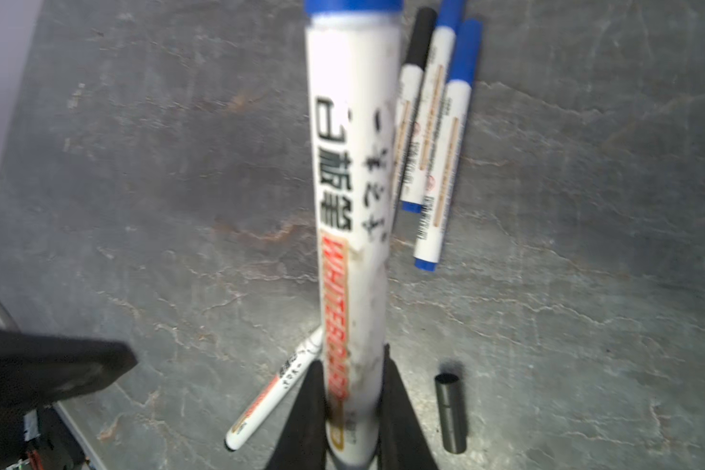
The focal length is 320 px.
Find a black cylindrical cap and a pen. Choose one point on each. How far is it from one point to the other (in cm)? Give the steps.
Black cylindrical cap: pixel (425, 22), depth ≈ 19.8 cm
Pen: pixel (437, 199), depth ≈ 18.3 cm
Offset in the image plane ≈ 10.2 cm
Depth offset = 19.8 - 18.3 = 1.5 cm
Distance = √(offset in the image plane² + depth offset²) = √(10.2² + 1.5²) = 10.3 cm
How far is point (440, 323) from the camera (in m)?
0.190
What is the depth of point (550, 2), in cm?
17.8
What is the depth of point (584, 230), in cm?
16.4
